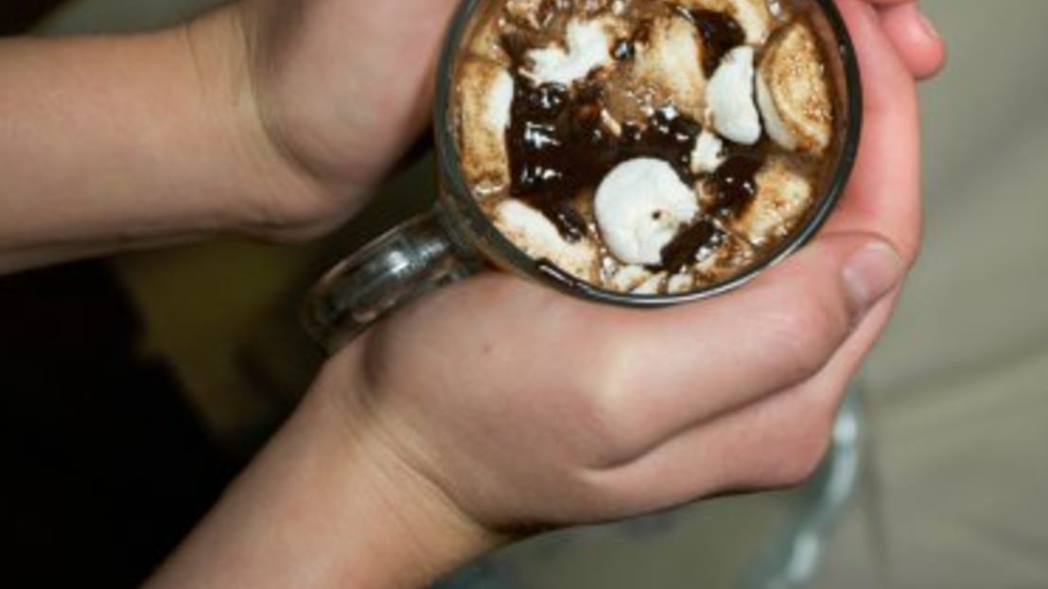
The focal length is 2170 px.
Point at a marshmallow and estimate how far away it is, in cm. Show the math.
Position in the image: (484, 124)
Edges: (482, 60), (486, 194)
Size in pixels = √((486 - 482)² + (194 - 60)²) = 134 px
True size ≈ 2.7 cm
Distance = focal length · true size / size in pixels = 2170 · 2.7 / 134 = 43.7 cm
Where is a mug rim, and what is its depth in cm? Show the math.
Position in the image: (455, 46)
Edges: (437, 153), (849, 43)
Size in pixels = √((849 - 437)² + (153 - 43)²) = 426 px
True size ≈ 8.5 cm
Distance = focal length · true size / size in pixels = 2170 · 8.5 / 426 = 43.3 cm
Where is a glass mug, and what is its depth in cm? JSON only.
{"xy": [460, 211], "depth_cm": 42.4}
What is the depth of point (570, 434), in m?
0.434
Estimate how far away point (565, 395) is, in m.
0.430
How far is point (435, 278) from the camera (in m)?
0.441
